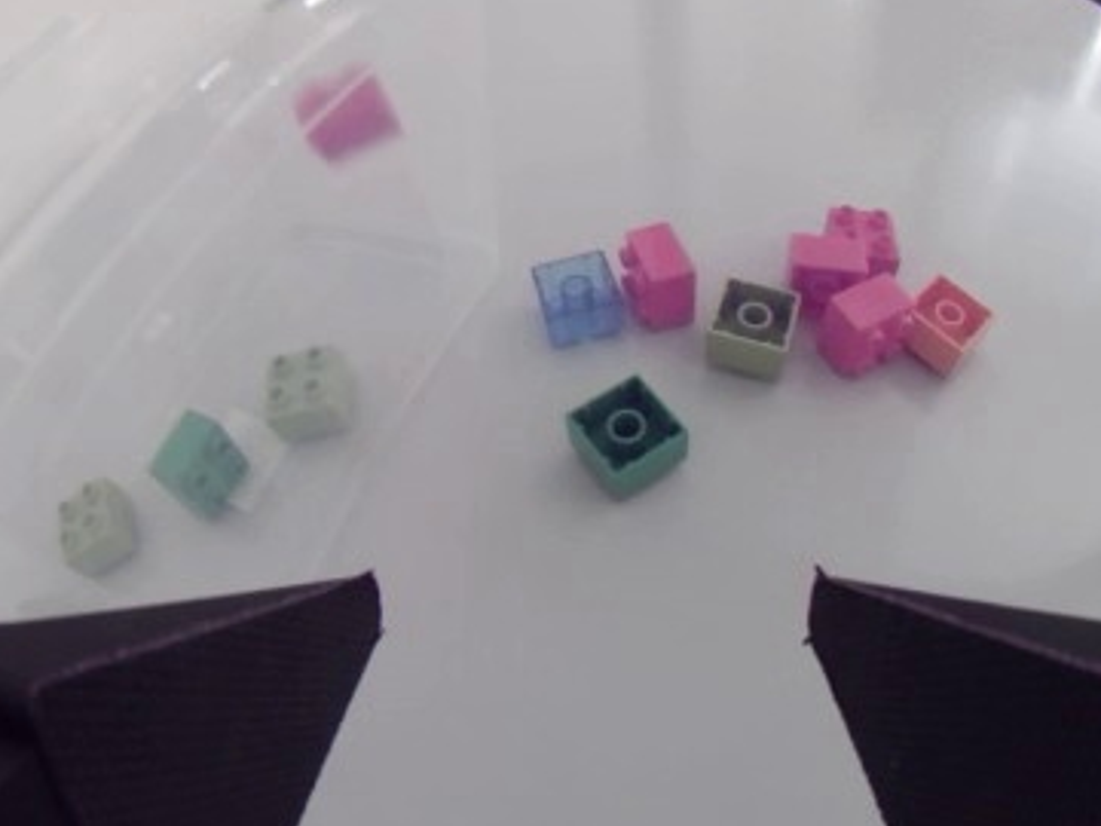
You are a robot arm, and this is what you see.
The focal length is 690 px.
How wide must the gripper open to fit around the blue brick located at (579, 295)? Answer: 1.3 in
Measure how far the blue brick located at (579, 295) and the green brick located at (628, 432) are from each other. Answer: 2.5 in
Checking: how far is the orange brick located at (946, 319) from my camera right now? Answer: 10.5 in
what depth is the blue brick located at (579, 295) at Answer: 10.9 in
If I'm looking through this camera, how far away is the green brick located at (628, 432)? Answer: 9.8 in
